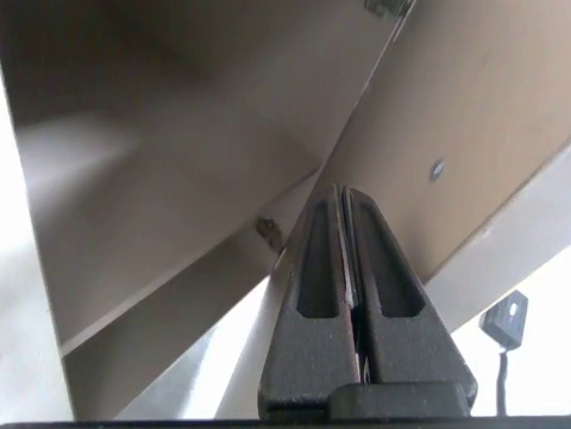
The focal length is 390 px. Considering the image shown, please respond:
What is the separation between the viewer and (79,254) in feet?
1.096

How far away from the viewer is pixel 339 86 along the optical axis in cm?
48.6

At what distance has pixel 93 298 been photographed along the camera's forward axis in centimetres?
31.3

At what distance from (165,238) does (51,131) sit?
0.176m

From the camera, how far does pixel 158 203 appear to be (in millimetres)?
401

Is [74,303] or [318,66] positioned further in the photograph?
[318,66]

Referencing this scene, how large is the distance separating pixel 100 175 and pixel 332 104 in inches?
11.26

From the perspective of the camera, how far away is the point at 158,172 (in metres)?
0.431

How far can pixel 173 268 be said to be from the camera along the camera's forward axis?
35.3cm

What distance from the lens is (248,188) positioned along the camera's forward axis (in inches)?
18.17

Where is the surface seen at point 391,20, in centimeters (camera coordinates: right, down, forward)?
(11.5, -20.8, 41.2)

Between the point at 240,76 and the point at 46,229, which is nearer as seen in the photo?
the point at 46,229

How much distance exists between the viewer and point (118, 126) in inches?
18.12

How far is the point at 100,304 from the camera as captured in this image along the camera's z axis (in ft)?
1.021

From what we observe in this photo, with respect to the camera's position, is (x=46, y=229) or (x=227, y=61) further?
(x=227, y=61)

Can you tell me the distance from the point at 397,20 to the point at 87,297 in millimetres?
400

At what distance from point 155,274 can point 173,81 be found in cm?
32.5

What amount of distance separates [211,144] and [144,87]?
0.422 ft

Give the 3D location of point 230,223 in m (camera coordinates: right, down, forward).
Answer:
(-0.057, 0.010, 0.413)

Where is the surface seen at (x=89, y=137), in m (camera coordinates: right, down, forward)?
(-0.209, -0.082, 0.433)

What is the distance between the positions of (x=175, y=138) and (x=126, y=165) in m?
0.077
